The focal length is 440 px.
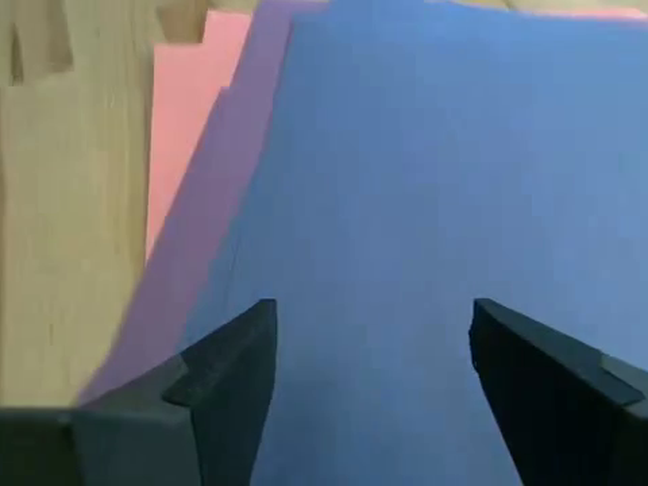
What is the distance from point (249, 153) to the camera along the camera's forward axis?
6.98 inches

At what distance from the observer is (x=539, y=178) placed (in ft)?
0.545

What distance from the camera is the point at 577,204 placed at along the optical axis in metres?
0.159

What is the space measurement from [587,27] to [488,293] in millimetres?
169

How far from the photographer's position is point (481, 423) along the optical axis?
0.121 meters

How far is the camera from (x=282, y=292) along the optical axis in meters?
0.144

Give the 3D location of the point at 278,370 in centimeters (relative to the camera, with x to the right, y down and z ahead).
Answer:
(-1.3, 3.8, 13.0)

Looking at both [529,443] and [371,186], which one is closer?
[529,443]

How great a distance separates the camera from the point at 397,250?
0.496 ft

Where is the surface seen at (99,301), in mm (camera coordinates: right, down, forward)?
(-74, 19, 145)

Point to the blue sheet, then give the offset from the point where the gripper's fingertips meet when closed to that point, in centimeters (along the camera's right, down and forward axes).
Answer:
(473, 161), offset (4.6, -5.1, 6.3)

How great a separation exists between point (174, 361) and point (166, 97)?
15.8 centimetres

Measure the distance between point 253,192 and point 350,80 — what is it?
0.075 meters

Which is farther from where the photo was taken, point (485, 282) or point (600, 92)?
point (600, 92)

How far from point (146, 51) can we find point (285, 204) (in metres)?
0.120

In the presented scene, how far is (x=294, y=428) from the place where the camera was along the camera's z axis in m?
0.122

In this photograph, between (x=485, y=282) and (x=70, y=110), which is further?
(x=70, y=110)

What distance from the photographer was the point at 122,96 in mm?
198
